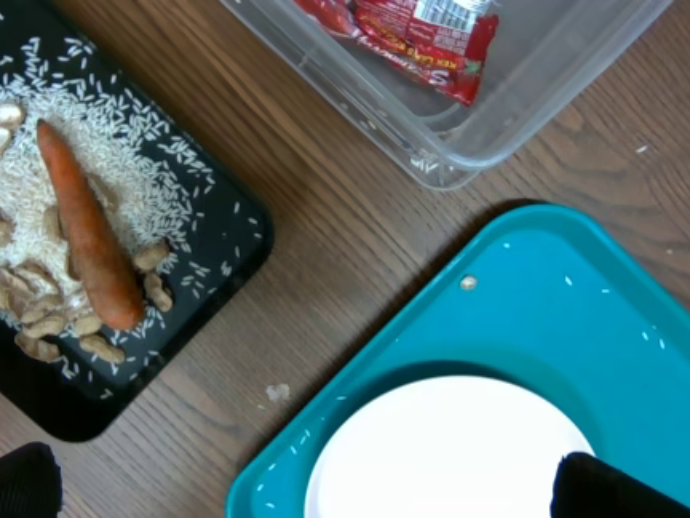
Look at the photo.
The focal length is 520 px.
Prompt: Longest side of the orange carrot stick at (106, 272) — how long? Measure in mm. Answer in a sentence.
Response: From one end to the other, the orange carrot stick at (106, 272) is roughly 128mm.

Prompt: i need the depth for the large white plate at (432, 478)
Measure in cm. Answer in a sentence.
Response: The estimated depth of the large white plate at (432, 478) from the camera is 33.3cm.

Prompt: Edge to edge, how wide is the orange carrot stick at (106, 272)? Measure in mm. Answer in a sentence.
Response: The width of the orange carrot stick at (106, 272) is 24mm.

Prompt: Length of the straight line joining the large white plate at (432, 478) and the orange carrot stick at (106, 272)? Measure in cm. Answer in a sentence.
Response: Measured in 3D, the distance from the large white plate at (432, 478) to the orange carrot stick at (106, 272) is 23.9cm.

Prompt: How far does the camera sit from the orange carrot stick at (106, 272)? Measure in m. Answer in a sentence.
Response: The camera is separated from the orange carrot stick at (106, 272) by 0.299m.

